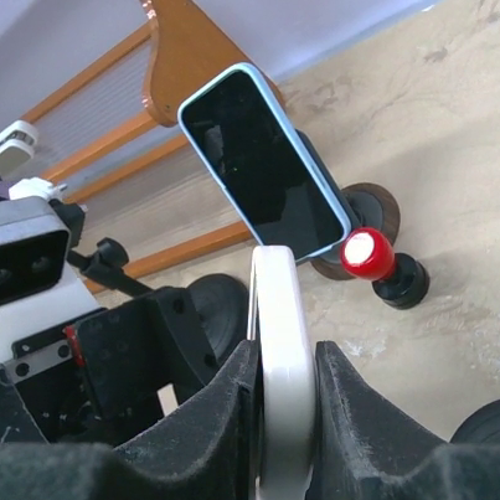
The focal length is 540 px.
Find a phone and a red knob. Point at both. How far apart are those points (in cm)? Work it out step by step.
Phone: pixel (236, 125), depth ≈ 39.4 cm
Red knob: pixel (367, 253), depth ≈ 37.1 cm
Offset in the image plane ≈ 13.3 cm
Depth offset = 39.4 − 37.1 = 2.3 cm
Distance = √(offset in the image plane² + depth offset²) = √(13.3² + 2.3²) = 13.5 cm
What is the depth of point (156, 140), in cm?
71.0
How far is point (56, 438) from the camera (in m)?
0.25
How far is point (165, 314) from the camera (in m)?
0.27
